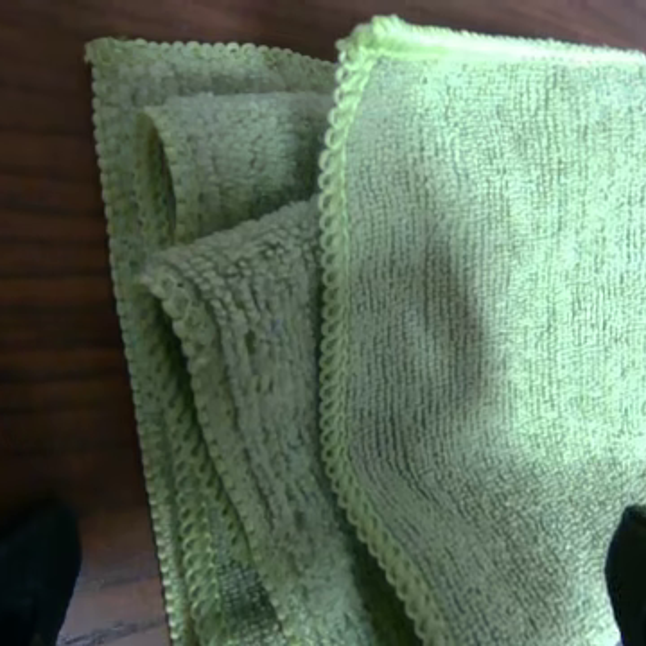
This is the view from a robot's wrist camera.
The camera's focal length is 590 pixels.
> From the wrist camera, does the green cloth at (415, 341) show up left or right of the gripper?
right
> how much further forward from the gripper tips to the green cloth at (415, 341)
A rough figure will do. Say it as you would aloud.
thirty-two millimetres
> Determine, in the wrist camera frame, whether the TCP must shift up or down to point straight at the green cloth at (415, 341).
up
